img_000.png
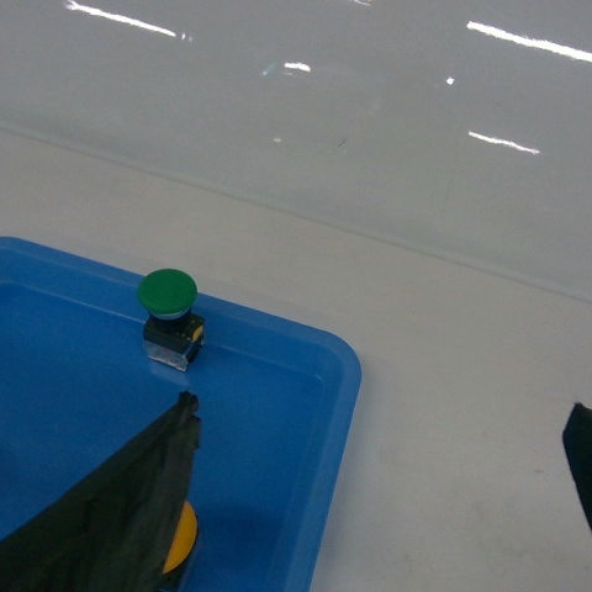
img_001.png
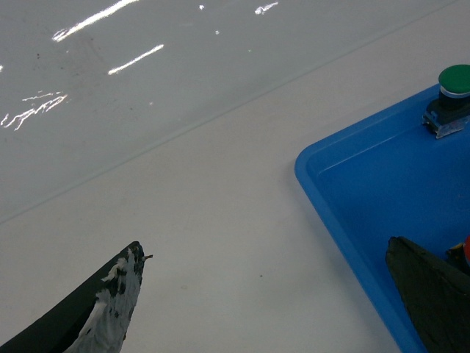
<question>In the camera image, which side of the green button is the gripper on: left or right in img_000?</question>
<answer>Right.</answer>
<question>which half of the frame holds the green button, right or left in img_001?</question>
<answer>Right.</answer>
